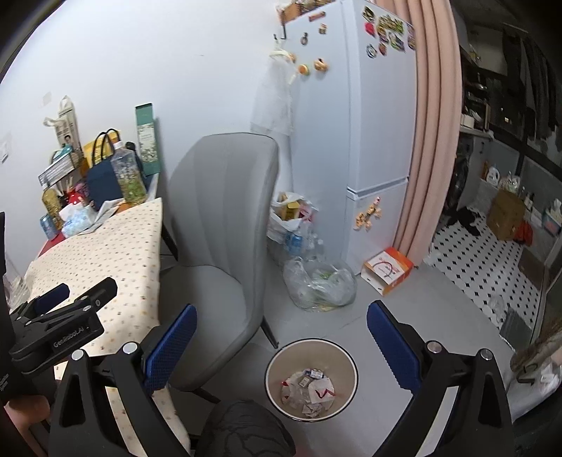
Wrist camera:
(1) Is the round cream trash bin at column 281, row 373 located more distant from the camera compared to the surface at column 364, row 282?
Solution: nope
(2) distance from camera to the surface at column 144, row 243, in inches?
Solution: 17.4 inches
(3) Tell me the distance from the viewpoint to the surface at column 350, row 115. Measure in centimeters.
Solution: 69.6 centimeters
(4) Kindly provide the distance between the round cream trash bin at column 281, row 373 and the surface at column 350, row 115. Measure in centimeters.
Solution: 94.1 centimeters
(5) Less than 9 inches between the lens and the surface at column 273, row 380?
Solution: nope
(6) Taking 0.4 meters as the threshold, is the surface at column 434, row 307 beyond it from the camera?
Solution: yep
